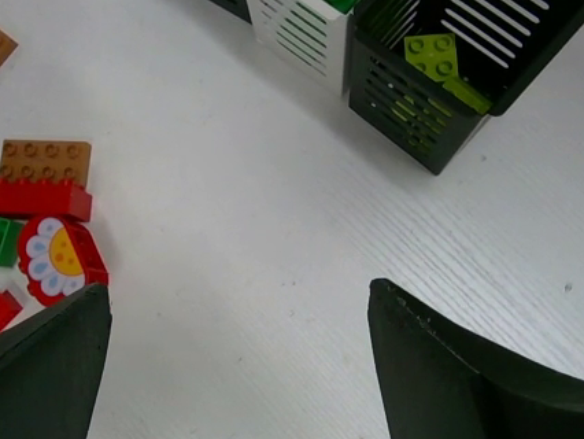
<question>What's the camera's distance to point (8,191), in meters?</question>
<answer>0.341</answer>
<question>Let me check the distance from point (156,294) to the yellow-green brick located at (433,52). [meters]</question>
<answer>0.234</answer>
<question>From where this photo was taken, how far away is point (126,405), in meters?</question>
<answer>0.341</answer>
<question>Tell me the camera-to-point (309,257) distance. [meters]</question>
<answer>0.349</answer>
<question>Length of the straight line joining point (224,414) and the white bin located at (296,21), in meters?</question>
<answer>0.239</answer>
